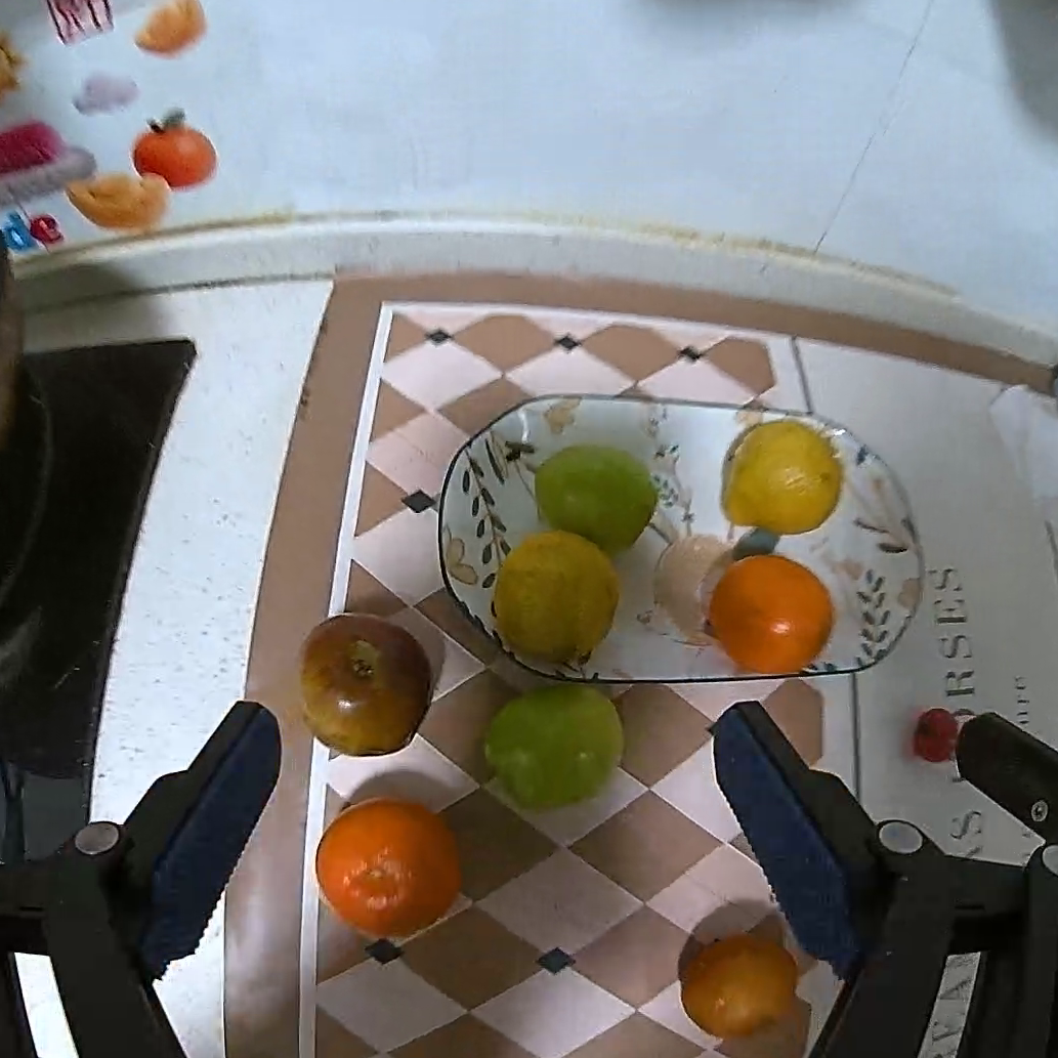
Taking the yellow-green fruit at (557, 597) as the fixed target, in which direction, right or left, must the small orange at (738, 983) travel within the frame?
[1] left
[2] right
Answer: [1] left
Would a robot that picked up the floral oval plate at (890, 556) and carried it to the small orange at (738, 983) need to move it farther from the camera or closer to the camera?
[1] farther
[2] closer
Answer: [2] closer
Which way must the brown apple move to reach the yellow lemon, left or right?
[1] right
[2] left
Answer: [1] right
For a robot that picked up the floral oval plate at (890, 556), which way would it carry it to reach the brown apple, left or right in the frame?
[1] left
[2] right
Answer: [1] left
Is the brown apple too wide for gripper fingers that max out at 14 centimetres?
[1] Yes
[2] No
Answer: [2] No
